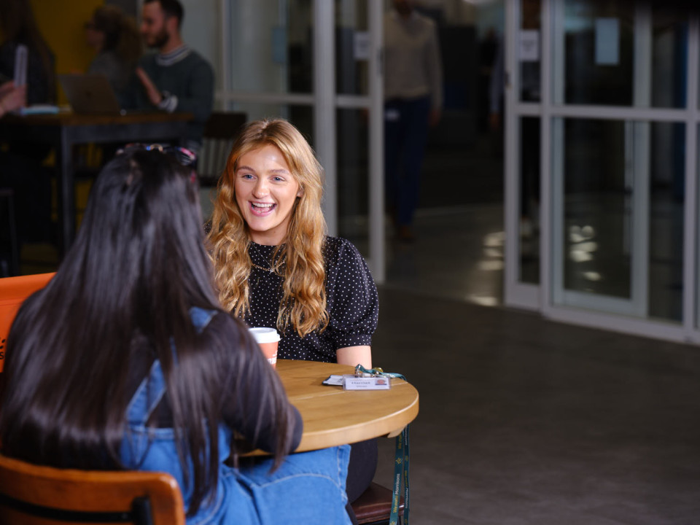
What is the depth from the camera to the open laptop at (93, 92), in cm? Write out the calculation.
Opposite edges: (59, 76), (119, 114)
Real size across the line of sight ≈ 40.7 cm
Apparent size = √((119 - 59)² + (114 - 76)²) = 71 px
Focal length ≈ 980 px
Distance from the camera = focal length · real size / apparent size = 980 · 40.7 / 71 = 561.8 cm
